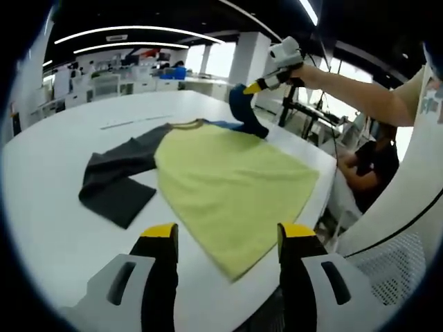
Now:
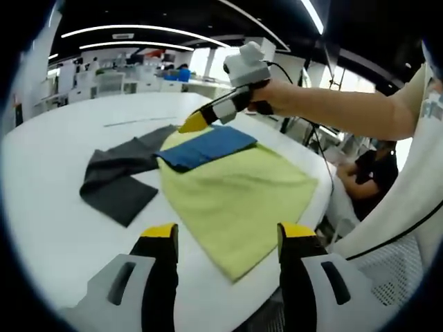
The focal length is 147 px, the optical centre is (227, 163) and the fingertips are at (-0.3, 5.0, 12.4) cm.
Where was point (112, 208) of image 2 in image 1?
[110, 210]
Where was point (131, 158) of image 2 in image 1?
[129, 158]
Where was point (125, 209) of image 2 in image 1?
[124, 210]
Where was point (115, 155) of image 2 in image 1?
[113, 157]
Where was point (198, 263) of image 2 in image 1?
[197, 262]
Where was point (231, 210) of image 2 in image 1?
[230, 208]
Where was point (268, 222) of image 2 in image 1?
[267, 218]
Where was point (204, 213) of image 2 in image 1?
[203, 212]
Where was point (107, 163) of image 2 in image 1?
[105, 165]
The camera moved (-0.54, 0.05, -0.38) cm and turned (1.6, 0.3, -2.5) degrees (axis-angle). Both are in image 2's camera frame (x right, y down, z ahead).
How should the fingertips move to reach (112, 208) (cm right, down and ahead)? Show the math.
Match in image 1: (110, 210)
Lens distortion: too large to triangulate
Depth: about 16.5 cm
Right of the camera: about -17.6 cm
Down from the camera: about 6.8 cm
Offset = (right, down, depth) - fingertips = (-17.6, 6.8, 16.5) - (-0.3, 5.0, 12.4) = (-17.3, 1.8, 4.1) cm
Would the fingertips close on that exact spot? no
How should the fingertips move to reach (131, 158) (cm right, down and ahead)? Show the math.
Match in image 1: (129, 158)
Lens distortion: too large to triangulate
Depth: about 24.3 cm
Right of the camera: about -18.6 cm
Down from the camera: about -1.2 cm
Offset = (right, down, depth) - fingertips = (-18.6, -1.2, 24.3) - (-0.3, 5.0, 12.4) = (-18.3, -6.2, 11.9) cm
Would the fingertips close on that exact spot? no
